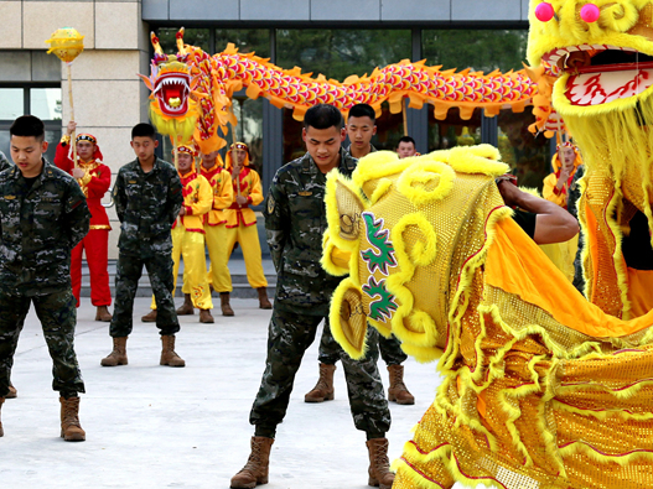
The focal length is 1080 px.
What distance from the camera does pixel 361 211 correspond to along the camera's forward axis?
3.73 metres

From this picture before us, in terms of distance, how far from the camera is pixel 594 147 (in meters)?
3.85

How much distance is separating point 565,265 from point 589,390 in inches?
31.4

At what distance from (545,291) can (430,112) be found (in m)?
14.7

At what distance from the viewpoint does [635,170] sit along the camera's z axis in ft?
12.4

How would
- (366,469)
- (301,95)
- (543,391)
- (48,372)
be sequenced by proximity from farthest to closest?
1. (301,95)
2. (48,372)
3. (366,469)
4. (543,391)

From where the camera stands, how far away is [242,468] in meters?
5.53

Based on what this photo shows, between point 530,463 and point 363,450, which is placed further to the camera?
point 363,450

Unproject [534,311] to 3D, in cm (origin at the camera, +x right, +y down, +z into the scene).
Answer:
(68, 22, 351)

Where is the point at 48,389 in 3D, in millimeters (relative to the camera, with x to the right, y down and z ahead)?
(-1961, 1028, 7874)

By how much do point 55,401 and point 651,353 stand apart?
4.96 meters

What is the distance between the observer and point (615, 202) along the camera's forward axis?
3.95m

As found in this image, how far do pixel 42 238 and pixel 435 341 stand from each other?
11.0ft

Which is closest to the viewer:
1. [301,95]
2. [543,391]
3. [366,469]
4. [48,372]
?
[543,391]

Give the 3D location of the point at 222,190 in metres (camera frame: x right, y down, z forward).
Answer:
(-1.20, -0.63, 12.72)

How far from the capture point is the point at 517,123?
701 inches

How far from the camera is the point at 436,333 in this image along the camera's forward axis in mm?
3622

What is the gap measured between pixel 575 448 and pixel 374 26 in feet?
48.9

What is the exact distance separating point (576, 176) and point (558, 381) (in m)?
8.03

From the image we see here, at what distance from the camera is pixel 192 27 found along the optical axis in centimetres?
1784

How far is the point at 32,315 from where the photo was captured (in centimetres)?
1270
